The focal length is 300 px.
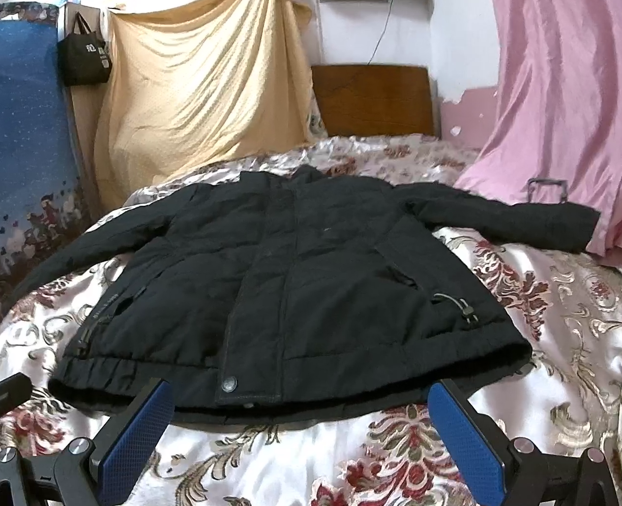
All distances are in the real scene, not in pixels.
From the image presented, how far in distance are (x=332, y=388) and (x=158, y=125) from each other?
1443mm

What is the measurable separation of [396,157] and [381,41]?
103.4 centimetres

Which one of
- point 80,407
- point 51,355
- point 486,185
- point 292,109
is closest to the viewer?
point 80,407

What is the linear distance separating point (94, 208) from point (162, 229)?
43.30 inches

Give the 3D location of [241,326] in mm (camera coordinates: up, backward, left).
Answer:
(-70, -281, 68)

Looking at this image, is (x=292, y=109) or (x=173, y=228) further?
(x=292, y=109)

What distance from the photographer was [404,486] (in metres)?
0.145

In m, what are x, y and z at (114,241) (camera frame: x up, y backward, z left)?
(0.034, -0.500, 0.380)

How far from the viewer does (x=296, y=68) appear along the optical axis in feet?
4.911

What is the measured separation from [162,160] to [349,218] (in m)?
1.079

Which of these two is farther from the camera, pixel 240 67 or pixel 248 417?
pixel 240 67

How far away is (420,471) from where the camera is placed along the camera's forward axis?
15.2 cm

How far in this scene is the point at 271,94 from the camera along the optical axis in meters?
1.405

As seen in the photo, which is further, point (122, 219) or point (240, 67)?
point (240, 67)

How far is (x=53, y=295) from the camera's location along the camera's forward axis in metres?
0.348

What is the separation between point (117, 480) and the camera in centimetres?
5.0

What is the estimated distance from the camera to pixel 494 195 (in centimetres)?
63.7

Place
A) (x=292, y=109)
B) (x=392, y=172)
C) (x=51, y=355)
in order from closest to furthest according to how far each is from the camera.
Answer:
1. (x=51, y=355)
2. (x=392, y=172)
3. (x=292, y=109)

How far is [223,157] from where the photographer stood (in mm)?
1239

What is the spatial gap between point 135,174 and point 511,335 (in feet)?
4.885

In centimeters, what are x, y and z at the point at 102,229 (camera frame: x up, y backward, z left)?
(6.8, -56.3, 46.7)

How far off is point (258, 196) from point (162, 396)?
0.577m

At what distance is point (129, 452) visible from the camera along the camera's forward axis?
0.060 meters
